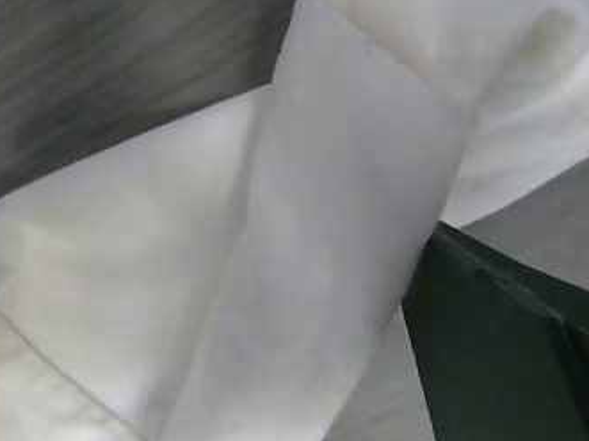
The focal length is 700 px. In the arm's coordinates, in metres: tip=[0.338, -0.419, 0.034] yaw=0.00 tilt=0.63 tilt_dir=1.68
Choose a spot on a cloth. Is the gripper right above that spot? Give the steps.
Cloth: at (187, 294)
Spot straight below the gripper: (193, 210)
Offset right in the image ≈ -0.002 m
Offset up in the image ≈ -0.021 m
Image right, in the arm's axes = (cos(yaw), sin(yaw)) = (cos(0.00), sin(0.00)) = (1.000, 0.000)
Image up, in the arm's axes = (-sin(yaw), cos(yaw)) = (0.000, 1.000)
Move = offset right × image right + offset up × image up = -0.002 × (1.000, 0.000) + (-0.021) × (0.000, 1.000) = (-0.002, -0.021) m
Goal = tip + move = (0.338, -0.419) + (-0.002, -0.021) = (0.336, -0.440) m
Length of the move = √((-0.002)² + (-0.021)²) = 0.021 m
Lined up (within 0.02 m)? 0.021 ≥ 0.02, so no
